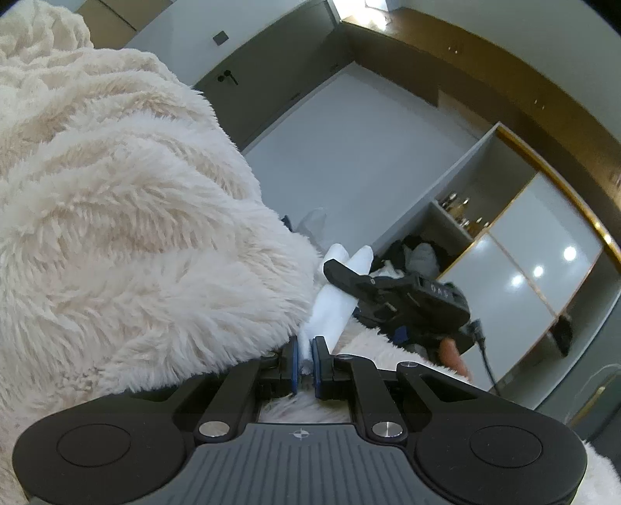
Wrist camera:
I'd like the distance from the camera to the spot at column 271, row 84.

~81.2 in

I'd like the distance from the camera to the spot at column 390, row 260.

~61.9 in

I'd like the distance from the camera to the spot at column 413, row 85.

~73.2 in

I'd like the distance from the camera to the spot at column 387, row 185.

~75.6 in

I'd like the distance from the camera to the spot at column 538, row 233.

~42.5 in

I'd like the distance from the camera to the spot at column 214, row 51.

~62.0 in

